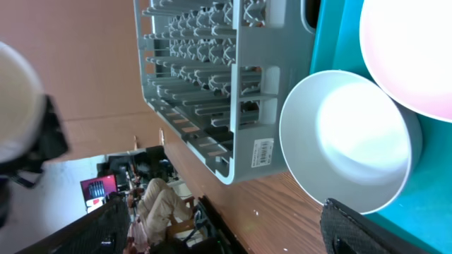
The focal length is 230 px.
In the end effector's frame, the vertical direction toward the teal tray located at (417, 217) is down.
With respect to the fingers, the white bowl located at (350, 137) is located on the right.
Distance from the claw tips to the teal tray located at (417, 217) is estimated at 187 mm.
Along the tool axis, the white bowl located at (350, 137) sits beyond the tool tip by 127 mm.
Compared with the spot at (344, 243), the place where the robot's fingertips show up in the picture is higher.
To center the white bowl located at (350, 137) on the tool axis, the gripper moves 123 mm right and 32 mm down.
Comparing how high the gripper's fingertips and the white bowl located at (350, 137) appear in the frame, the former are lower.
